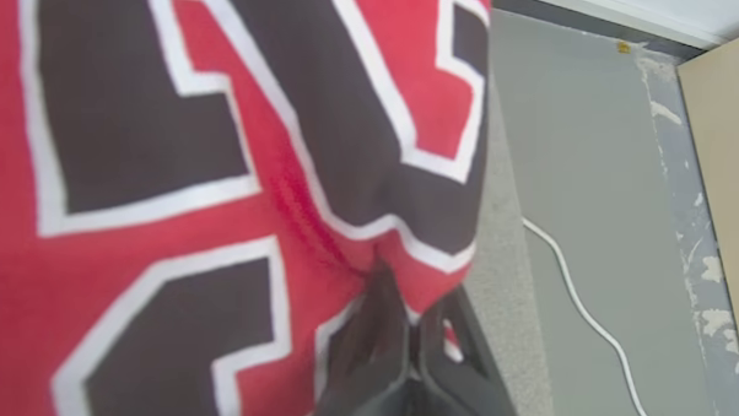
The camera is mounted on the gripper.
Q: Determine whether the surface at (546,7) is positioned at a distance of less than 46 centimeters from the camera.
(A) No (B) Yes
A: (A)
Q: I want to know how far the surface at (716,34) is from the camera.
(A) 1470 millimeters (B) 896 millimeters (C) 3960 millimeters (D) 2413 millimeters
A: (B)
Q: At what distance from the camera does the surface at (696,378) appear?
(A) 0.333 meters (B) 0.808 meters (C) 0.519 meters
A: (B)
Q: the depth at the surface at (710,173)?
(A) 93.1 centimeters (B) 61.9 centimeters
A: (A)
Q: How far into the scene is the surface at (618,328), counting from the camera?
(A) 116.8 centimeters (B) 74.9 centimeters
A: (B)
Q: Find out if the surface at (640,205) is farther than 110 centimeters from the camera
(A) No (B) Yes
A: (A)
